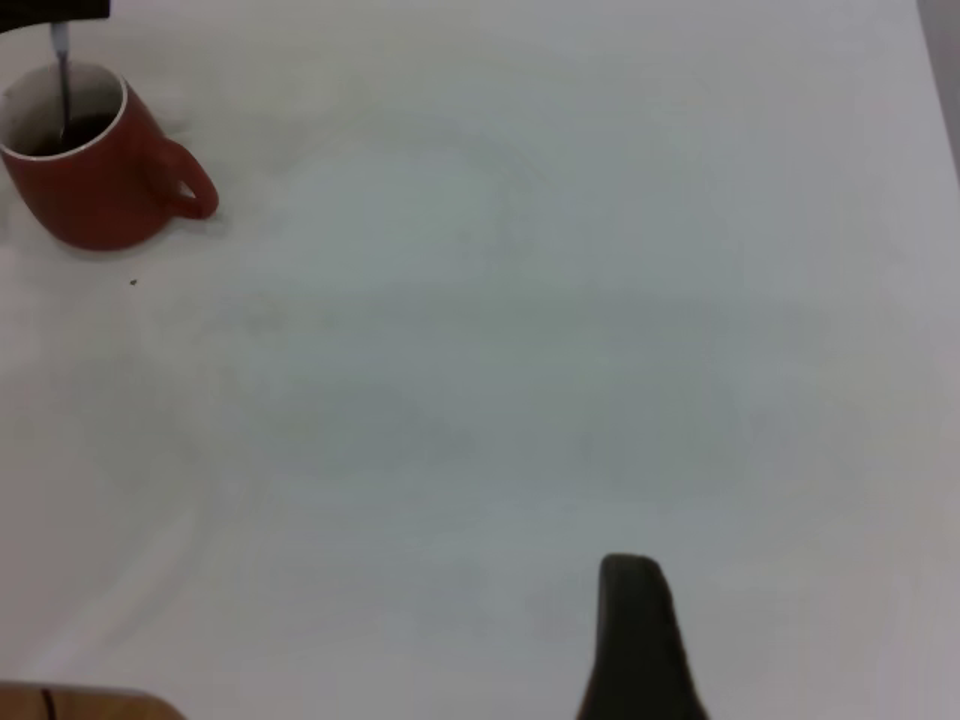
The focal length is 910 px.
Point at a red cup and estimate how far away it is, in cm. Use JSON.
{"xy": [98, 203], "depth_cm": 55.0}
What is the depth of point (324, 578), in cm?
48.3
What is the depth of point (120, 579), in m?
0.49
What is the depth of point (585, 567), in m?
0.48
